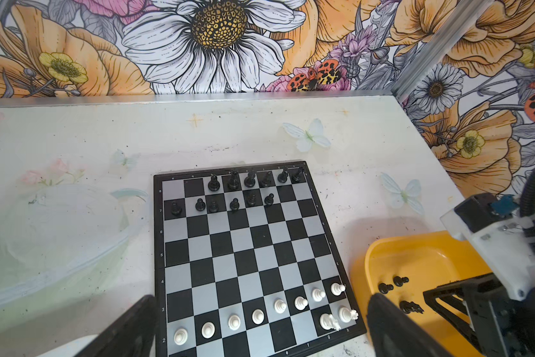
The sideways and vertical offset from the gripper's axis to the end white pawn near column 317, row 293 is 8.0 cm right and 18.6 cm down.
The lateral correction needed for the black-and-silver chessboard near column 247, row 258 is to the left.
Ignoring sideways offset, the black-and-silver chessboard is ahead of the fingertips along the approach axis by 18.7 cm.
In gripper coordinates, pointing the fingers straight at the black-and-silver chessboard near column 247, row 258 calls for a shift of 2.3 cm left and 15.3 cm down.
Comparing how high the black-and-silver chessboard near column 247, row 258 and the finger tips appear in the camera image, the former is higher.
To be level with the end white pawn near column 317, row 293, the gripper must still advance 15.2 cm.
